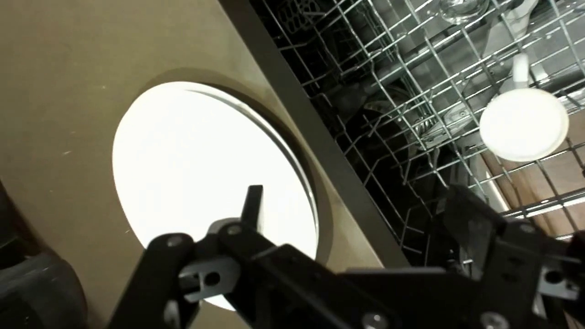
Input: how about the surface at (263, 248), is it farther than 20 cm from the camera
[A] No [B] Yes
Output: [A]
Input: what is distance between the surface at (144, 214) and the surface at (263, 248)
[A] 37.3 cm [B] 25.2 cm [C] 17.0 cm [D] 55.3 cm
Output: [B]
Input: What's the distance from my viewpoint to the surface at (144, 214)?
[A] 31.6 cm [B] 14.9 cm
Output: [A]
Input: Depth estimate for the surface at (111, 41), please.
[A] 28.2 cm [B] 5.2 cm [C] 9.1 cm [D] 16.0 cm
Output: [A]
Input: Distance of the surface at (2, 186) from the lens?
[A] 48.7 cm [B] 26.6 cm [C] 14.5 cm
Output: [A]
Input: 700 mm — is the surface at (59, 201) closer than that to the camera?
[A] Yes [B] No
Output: [A]
